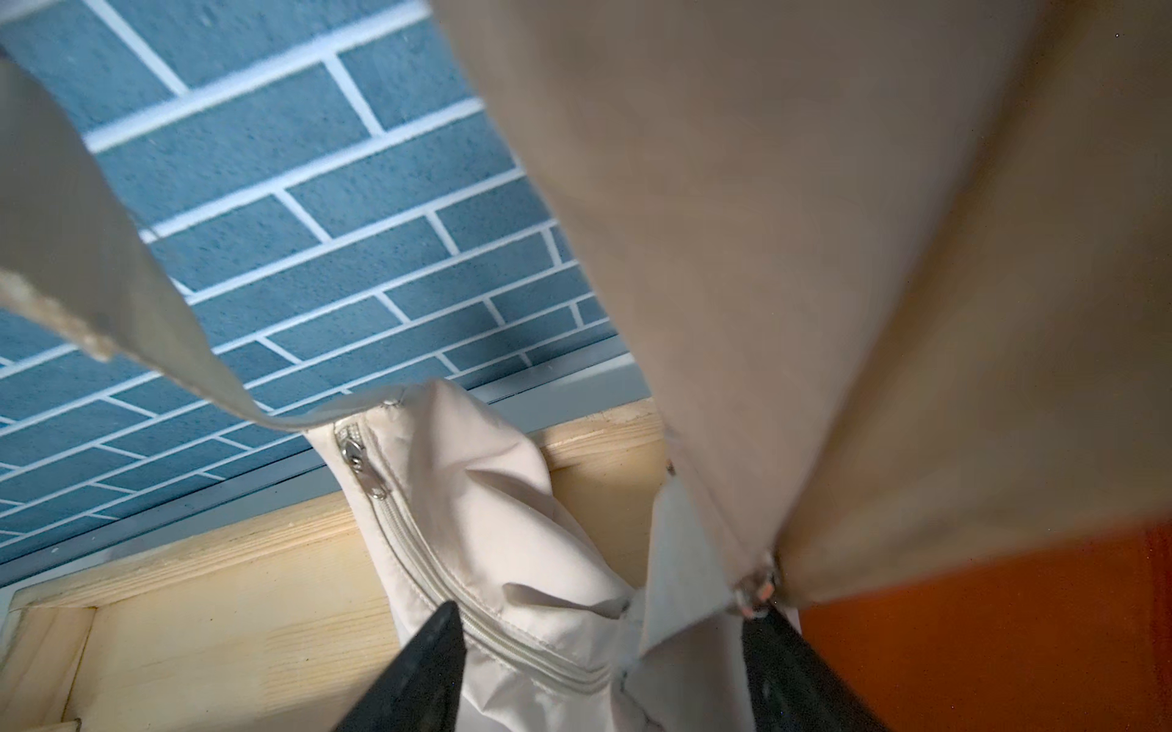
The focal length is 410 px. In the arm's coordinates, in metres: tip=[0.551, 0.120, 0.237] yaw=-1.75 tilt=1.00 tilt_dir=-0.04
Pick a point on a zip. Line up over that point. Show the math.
Zip: at (437, 585)
Spot straight below the gripper: (662, 626)
Offset right in the picture: about -0.118 m
Offset up in the picture: about 0.016 m
Picture right, in the arm's axes = (cos(yaw), sin(yaw)) = (cos(-1.75), sin(-1.75)) = (-0.178, -0.984)
Picture up, in the arm's axes = (-sin(yaw), cos(yaw)) = (0.984, -0.178)
Move = offset right * picture right + offset up * picture up = -0.118 * (-0.178, -0.984) + 0.016 * (0.984, -0.178) = (0.037, 0.113) m
Goal = tip + move = (0.551, 0.120) + (0.037, 0.113) = (0.588, 0.233) m
Length of the move = sqrt(0.037^2 + 0.113^2) = 0.119 m
Lined up before moving (within 0.02 m)? 0.119 >= 0.02, so no
